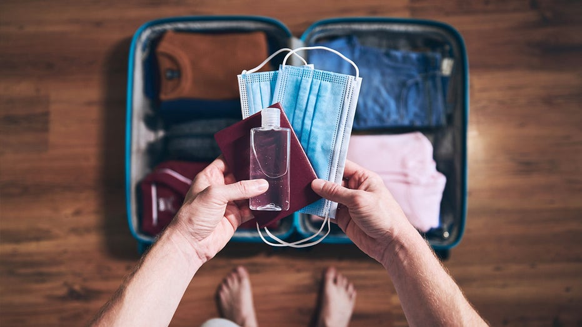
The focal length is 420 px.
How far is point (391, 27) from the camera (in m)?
0.783
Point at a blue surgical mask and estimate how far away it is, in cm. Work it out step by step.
Location: (312, 117)
Opposite edges: (293, 50), (321, 239)
Apparent size = sqrt((321 - 293)^2 + (239 - 50)^2) = 191 px
Physical size ≈ 24.9 cm
Depth = focal length * physical size / apparent size = 420 * 24.9 / 191 = 54.8 cm
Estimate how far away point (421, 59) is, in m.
0.785
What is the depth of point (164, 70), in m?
0.759
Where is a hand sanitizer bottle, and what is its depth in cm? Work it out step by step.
Location: (270, 160)
Opposite edges: (270, 108), (271, 209)
Apparent size = sqrt((271 - 270)^2 + (209 - 108)^2) = 101 px
Physical size ≈ 12.7 cm
Depth = focal length * physical size / apparent size = 420 * 12.7 / 101 = 52.8 cm
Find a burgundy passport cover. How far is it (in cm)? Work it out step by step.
Location: (242, 164)
Opposite edges: (230, 126), (308, 204)
Apparent size = sqrt((308 - 230)^2 + (204 - 126)^2) = 110 px
Physical size ≈ 14.1 cm
Depth = focal length * physical size / apparent size = 420 * 14.1 / 110 = 53.8 cm
